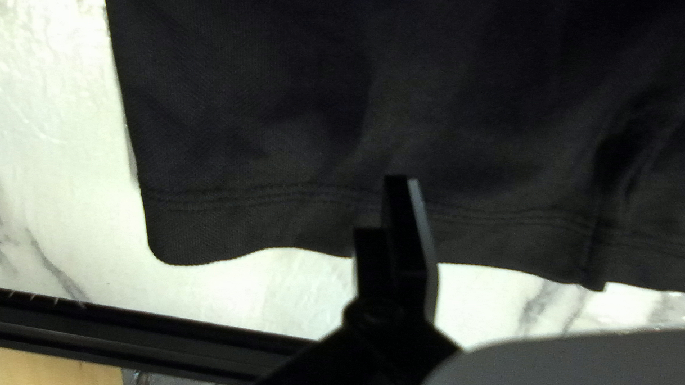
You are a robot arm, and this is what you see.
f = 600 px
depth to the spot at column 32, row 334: 23.4 cm
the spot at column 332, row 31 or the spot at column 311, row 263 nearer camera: The spot at column 332, row 31
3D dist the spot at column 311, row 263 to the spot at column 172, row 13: 10.1 cm
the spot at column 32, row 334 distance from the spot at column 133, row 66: 13.9 cm
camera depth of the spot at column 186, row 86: 15.1 cm
